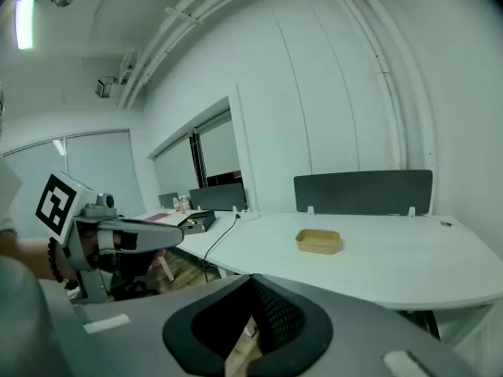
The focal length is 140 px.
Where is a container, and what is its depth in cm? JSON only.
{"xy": [315, 245], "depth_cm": 48.2}
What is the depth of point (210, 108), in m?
1.154
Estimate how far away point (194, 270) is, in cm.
160.7
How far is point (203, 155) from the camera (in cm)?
159.6
